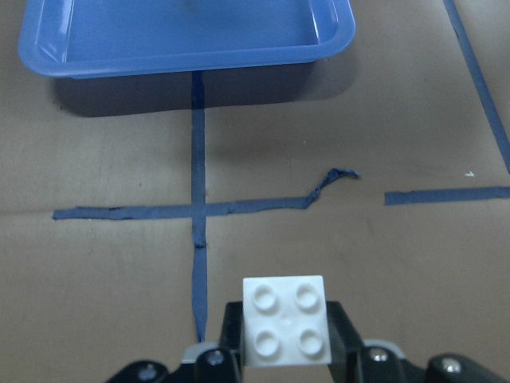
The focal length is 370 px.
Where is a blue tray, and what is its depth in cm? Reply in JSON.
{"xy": [72, 37], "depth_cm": 32.6}
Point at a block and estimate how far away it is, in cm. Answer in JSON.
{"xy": [284, 307], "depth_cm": 14.4}
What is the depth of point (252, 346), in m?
0.138
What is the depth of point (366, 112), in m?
0.298
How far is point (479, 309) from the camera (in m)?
0.238
